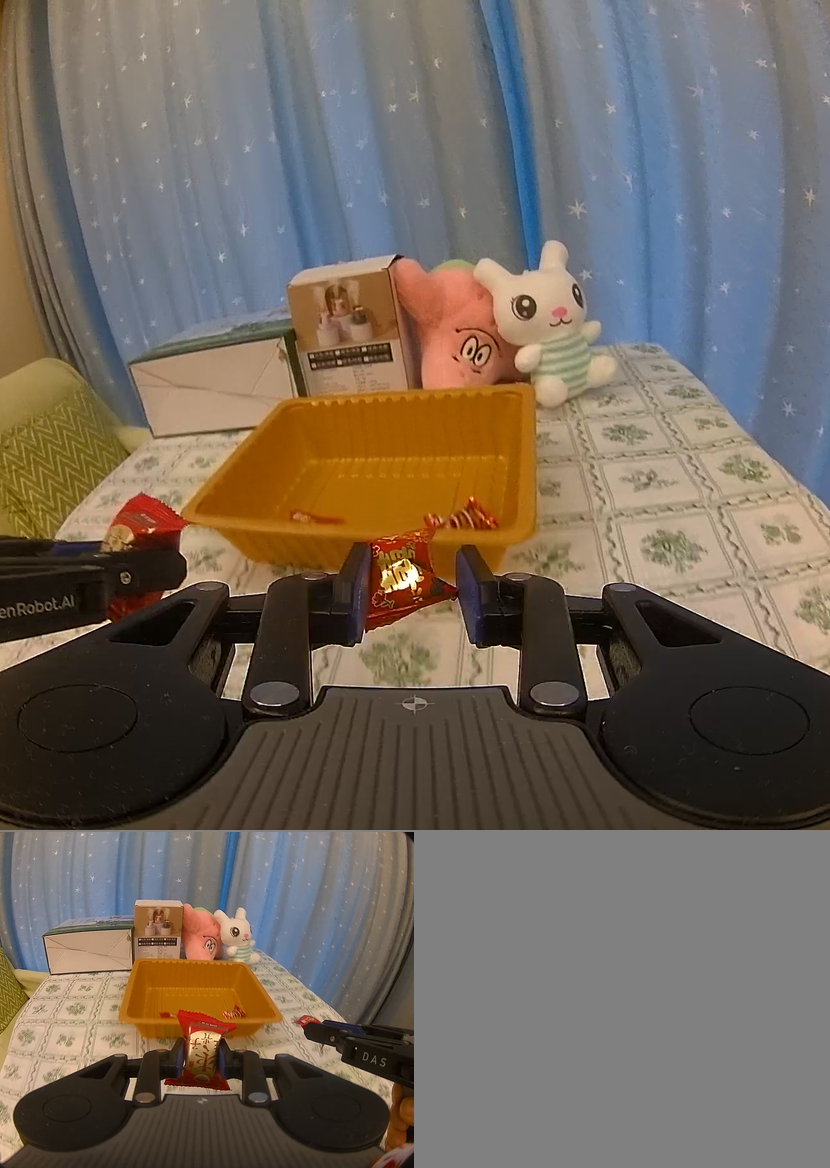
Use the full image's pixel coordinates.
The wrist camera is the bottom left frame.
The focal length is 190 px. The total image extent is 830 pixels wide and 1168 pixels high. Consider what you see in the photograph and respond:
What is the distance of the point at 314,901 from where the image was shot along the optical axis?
724 millimetres

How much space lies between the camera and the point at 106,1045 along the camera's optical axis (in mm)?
304

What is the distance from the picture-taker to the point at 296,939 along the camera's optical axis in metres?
0.84

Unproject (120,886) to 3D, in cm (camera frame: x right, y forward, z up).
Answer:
(-36.4, 70.9, 49.1)

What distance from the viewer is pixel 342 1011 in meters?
1.04

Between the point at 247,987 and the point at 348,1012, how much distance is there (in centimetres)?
104.3

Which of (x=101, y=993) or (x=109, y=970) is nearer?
(x=101, y=993)

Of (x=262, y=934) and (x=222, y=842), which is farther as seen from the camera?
(x=262, y=934)

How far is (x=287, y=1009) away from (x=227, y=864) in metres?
0.57

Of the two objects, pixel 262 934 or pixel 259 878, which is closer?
pixel 259 878

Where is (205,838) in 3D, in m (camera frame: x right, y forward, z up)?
(0.011, 0.536, 0.573)

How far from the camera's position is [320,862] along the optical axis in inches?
23.68

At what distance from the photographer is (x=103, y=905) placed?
2.350 ft

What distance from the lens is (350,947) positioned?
0.85 meters

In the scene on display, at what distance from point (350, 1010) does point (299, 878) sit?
0.89 m

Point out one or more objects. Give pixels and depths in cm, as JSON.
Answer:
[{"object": "pink plush", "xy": [200, 937], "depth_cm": 56.1}, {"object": "gold candy", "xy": [203, 1052], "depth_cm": 13.3}, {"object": "white bunny plush", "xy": [237, 935], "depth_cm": 54.6}, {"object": "orange tray", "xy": [144, 1023], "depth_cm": 27.4}, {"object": "white box", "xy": [88, 952], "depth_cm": 46.0}, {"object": "small brown carton", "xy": [158, 930], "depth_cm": 50.5}]

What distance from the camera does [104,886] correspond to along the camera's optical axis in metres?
0.67

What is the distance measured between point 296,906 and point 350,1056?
33.36 inches
